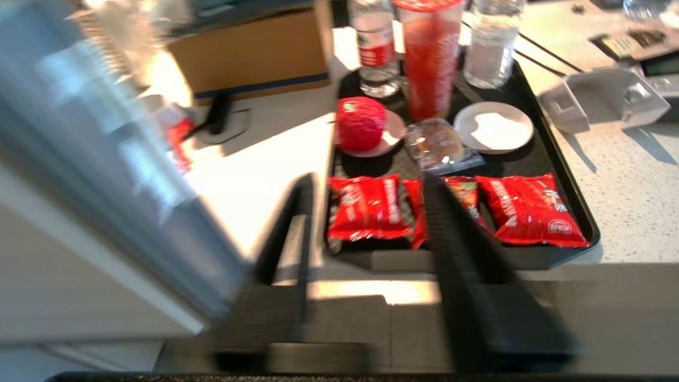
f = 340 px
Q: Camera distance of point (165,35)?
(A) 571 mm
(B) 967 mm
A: A
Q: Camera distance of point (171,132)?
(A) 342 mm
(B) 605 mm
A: B
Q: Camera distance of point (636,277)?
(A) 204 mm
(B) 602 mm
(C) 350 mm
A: C
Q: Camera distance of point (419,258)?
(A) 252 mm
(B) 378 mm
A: B
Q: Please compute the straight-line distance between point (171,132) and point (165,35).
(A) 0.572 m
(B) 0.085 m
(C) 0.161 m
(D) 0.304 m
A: C
